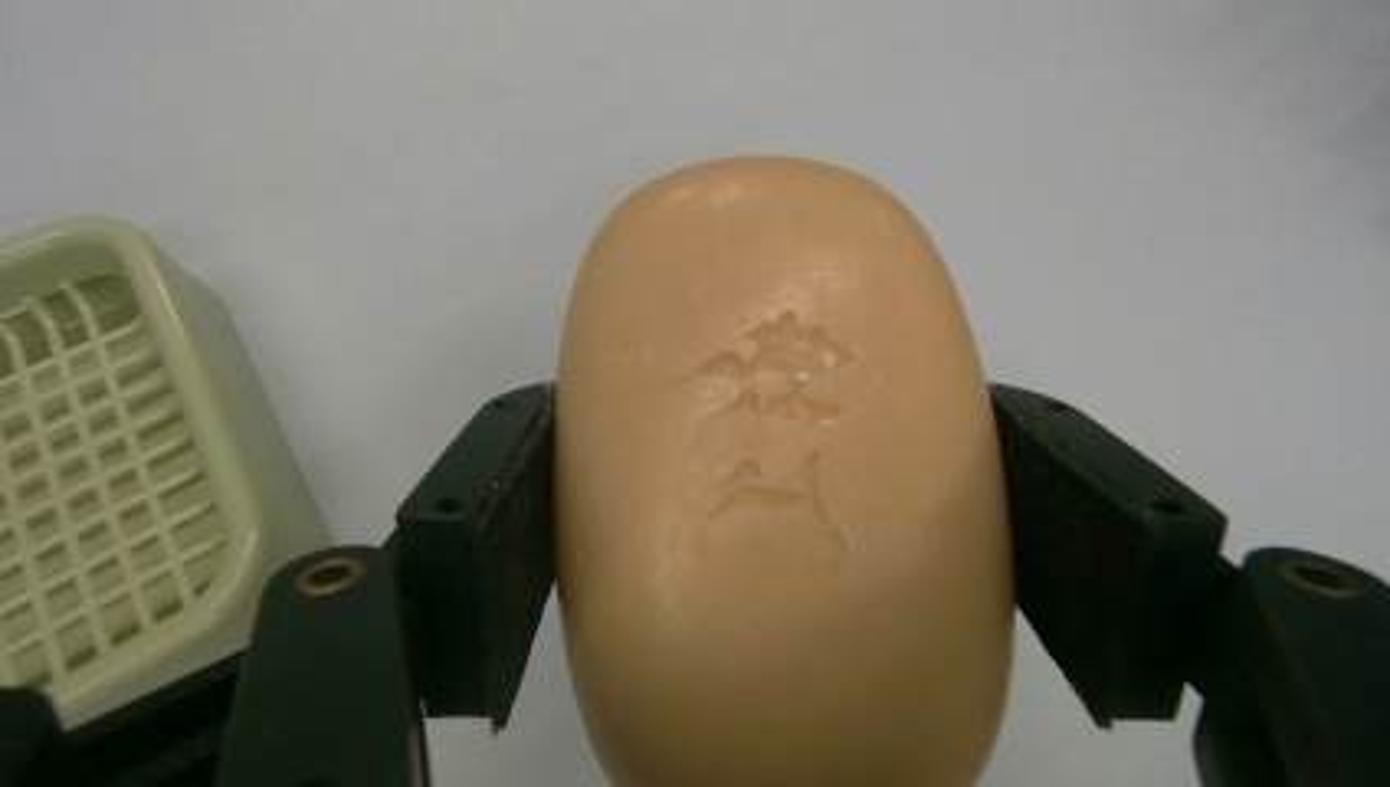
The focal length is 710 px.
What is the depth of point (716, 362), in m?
0.080
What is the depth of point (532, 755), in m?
0.157
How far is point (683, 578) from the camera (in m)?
0.073
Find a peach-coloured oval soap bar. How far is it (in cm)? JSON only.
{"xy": [785, 526], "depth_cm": 7.4}
